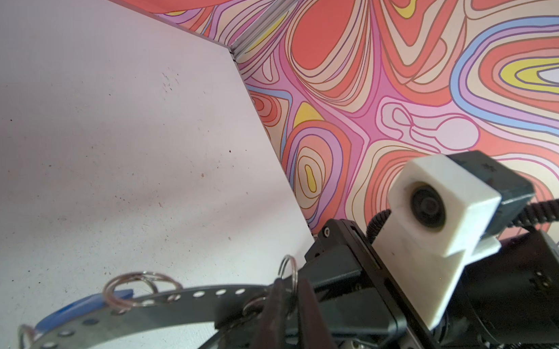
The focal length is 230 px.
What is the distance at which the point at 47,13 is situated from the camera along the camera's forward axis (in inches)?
14.64

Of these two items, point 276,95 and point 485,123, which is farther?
point 276,95

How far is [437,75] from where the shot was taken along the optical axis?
56.4 cm

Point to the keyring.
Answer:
(161, 277)

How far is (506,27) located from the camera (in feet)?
1.58

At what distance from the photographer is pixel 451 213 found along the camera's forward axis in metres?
0.09

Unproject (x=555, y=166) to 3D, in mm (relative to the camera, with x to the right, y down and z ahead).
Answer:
(639, -17, 490)

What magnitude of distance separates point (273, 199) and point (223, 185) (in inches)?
6.94

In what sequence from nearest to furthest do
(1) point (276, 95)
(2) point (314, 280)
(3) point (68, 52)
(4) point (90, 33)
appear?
(2) point (314, 280) < (3) point (68, 52) < (4) point (90, 33) < (1) point (276, 95)

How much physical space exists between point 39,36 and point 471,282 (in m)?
0.59

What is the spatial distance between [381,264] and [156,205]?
368 mm

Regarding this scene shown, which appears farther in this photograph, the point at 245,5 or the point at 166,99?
the point at 245,5

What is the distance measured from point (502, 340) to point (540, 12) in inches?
26.87

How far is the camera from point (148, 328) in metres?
0.09

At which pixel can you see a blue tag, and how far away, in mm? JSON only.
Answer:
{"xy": [70, 310], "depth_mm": 80}

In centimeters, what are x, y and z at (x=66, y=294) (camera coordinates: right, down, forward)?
(-24.2, 12.7, 28.1)

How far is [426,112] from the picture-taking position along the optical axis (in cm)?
59.1

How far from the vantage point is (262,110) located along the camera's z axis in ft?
2.79

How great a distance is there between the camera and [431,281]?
11.4 cm
